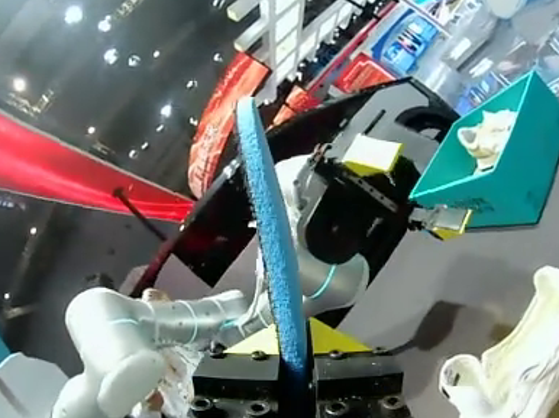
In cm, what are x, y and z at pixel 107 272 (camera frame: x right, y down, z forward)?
(-389.4, 141.9, 608.1)

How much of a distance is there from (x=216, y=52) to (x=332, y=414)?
718.5 centimetres

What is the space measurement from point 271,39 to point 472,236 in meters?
7.445

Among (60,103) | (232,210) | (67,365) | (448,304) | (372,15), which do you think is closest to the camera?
(448,304)

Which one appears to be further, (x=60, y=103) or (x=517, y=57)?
(x=60, y=103)

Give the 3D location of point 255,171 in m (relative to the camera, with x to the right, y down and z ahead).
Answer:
(-0.008, -0.013, 0.101)

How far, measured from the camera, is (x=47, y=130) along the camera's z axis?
14.523 feet

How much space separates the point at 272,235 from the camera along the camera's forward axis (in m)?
0.095

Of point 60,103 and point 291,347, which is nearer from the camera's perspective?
point 291,347

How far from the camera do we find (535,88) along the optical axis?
0.417m

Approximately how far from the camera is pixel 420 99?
2850 millimetres

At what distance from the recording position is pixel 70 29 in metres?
3.675

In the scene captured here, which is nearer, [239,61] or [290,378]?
[290,378]

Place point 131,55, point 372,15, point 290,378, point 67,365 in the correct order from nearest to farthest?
point 290,378, point 131,55, point 67,365, point 372,15

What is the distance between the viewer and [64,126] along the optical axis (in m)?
4.669

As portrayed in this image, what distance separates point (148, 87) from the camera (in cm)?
557.6

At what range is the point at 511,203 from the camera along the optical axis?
0.416 meters

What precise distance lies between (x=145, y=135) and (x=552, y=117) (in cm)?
692.9

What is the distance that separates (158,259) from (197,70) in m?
4.897

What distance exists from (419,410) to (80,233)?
7560 millimetres

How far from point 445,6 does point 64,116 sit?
8284 millimetres

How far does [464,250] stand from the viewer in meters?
0.593

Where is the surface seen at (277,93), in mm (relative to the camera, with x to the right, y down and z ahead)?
(-77, -2819, 7126)
